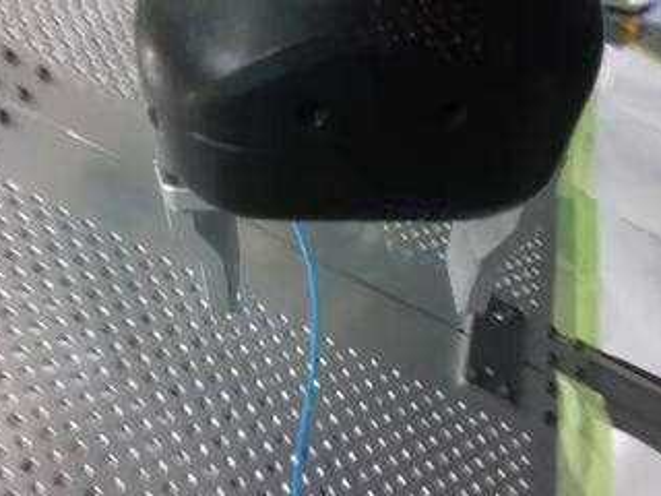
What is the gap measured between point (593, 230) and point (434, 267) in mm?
235

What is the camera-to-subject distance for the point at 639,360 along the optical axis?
24.52 inches

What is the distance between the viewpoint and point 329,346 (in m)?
0.488

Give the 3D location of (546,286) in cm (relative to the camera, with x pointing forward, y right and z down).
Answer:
(62.6, 21.1, 3.8)

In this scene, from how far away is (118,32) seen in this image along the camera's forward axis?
0.583 meters

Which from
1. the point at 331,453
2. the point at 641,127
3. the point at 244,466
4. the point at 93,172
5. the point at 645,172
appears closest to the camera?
the point at 244,466

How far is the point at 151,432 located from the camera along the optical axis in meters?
0.398

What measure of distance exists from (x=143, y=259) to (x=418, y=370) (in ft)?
0.768

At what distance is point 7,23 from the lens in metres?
0.534

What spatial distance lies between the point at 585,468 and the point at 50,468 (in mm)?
409

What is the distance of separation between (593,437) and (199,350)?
0.341 meters

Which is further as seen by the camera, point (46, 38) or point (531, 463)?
point (46, 38)

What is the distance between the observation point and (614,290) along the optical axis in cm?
66.5

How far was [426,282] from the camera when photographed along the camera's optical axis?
1.857 feet

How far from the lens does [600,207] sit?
0.738 m

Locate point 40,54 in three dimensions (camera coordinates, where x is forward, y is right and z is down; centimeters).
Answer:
(52.9, -24.6, -16.4)

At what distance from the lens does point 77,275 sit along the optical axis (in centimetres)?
43.5

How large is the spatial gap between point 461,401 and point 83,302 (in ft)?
0.989

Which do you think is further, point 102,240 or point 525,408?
point 525,408

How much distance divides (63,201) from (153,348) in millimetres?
134

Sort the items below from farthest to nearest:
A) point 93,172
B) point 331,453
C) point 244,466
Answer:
point 93,172 → point 331,453 → point 244,466

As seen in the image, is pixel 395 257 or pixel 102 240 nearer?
pixel 102 240

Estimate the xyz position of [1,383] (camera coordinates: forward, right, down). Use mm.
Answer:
(382, -206, 84)
